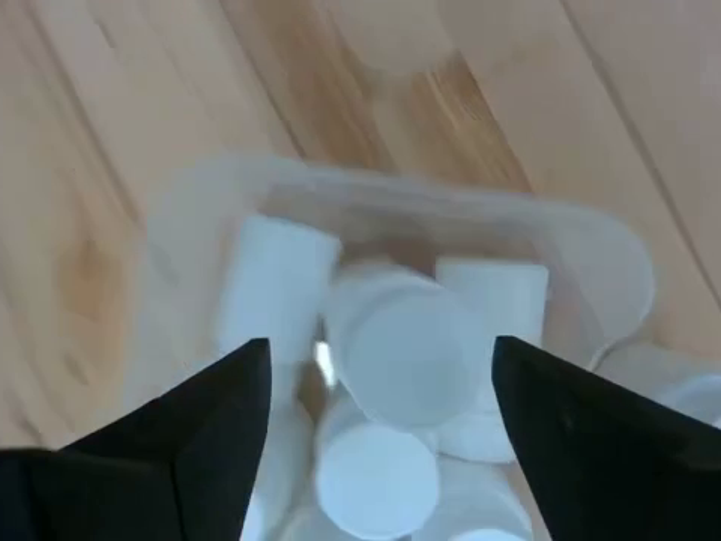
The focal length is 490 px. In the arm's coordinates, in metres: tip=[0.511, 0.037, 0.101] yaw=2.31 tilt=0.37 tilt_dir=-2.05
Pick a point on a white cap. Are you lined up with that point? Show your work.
White cap: at (377, 475)
Going straight down, the gripper lands at: (389, 355)
Gap right in the picture ≈ -0.004 m
Gap up in the picture ≈ -0.038 m
Picture right, in the arm's axes = (cos(yaw), sin(yaw)) = (cos(2.31), sin(2.31)) = (-0.674, 0.739)
Picture up, in the arm's axes = (-sin(yaw), cos(yaw)) = (-0.739, -0.674)
Move = gap right · picture right + gap up · picture up = -0.004 · (-0.674, 0.739) + (-0.038) · (-0.739, -0.674) = (0.031, 0.023) m
Target = tip + move = (0.511, 0.037) + (0.031, 0.023) = (0.542, 0.060) m
Length of the move = √(0.031² + 0.023²) = 0.039 m
Lined up (within 0.02 m)? 0.039 ≥ 0.02, so no
